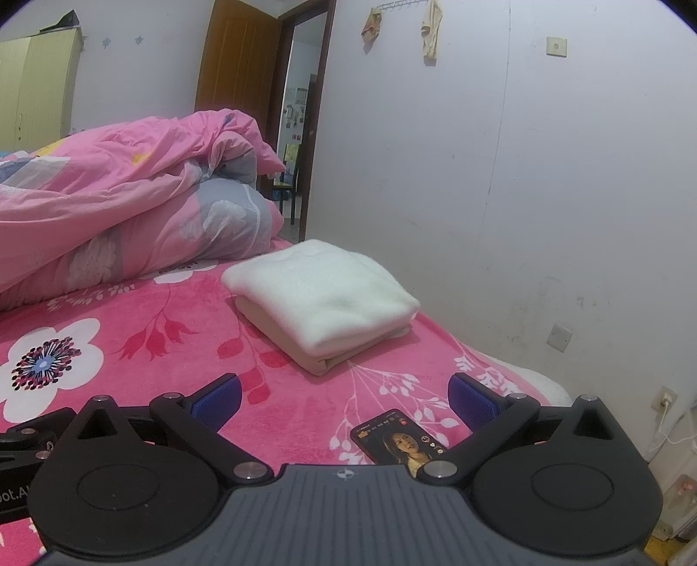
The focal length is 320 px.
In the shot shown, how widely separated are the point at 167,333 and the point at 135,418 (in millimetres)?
463

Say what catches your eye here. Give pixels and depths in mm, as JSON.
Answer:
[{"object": "pink bed", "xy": [183, 348], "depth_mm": 443}]

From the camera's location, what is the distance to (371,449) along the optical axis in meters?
0.305

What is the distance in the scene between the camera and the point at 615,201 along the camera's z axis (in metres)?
0.717

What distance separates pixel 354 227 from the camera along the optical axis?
67.11 inches

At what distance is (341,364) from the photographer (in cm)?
45.4

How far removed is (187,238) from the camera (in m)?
0.653

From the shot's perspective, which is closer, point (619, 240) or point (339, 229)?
point (619, 240)

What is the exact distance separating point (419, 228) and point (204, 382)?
1.183 metres

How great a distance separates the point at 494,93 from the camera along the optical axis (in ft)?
3.173

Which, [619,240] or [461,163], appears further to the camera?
[461,163]

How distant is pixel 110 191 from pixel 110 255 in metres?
0.142

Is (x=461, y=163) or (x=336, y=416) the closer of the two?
(x=336, y=416)

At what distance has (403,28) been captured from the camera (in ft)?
3.871

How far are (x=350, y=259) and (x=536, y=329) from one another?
84.3 centimetres

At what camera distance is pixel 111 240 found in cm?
52.6

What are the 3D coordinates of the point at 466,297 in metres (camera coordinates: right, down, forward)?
(0.469, -0.006, 1.237)

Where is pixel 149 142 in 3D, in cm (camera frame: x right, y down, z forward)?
(-45.0, -35.5, 57.1)
